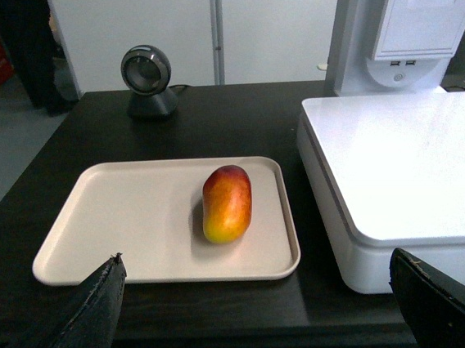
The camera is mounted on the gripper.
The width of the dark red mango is 2.3 inches.
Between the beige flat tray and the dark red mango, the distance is 5.3 inches.
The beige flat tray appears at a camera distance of 17.1 inches.
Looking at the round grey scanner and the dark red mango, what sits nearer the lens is the dark red mango.
